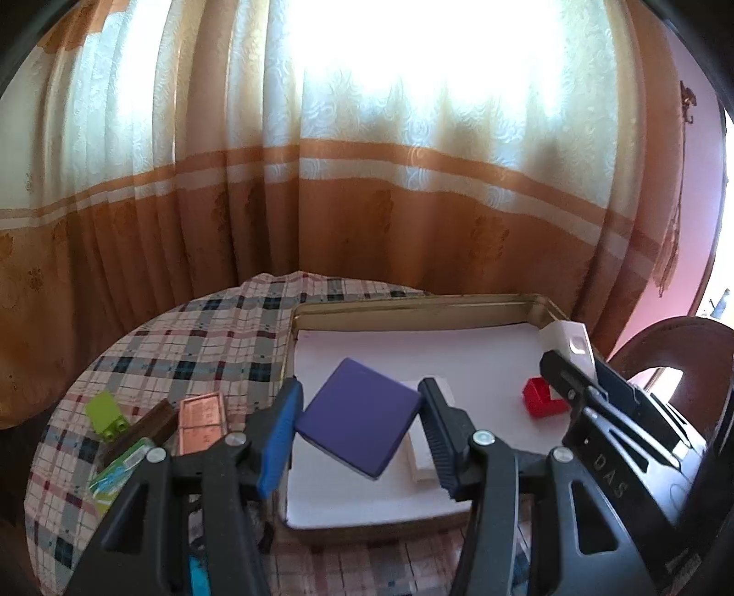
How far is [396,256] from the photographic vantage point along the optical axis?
44.7 cm

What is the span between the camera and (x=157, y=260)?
1.921ft

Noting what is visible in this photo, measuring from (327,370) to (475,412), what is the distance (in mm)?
135

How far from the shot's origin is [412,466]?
15.8 cm

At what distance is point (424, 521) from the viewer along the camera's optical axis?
10.9cm

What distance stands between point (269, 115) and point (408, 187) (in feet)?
0.872

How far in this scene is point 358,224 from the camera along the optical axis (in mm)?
475

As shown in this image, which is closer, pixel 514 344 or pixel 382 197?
pixel 514 344

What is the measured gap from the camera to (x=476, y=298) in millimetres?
285

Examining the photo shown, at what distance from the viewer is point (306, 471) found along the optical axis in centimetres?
17.0

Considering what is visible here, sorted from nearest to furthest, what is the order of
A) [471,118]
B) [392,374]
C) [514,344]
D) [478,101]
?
[392,374]
[514,344]
[478,101]
[471,118]

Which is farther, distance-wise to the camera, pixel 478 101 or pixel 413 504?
pixel 478 101

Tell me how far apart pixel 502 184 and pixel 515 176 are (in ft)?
0.090

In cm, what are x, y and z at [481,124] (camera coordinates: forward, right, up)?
(33.4, 19.3, 29.6)

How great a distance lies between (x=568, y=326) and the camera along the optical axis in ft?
0.466

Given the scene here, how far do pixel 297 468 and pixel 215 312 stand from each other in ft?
0.722

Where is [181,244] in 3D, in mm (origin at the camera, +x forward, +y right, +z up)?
(543, -409, 162)
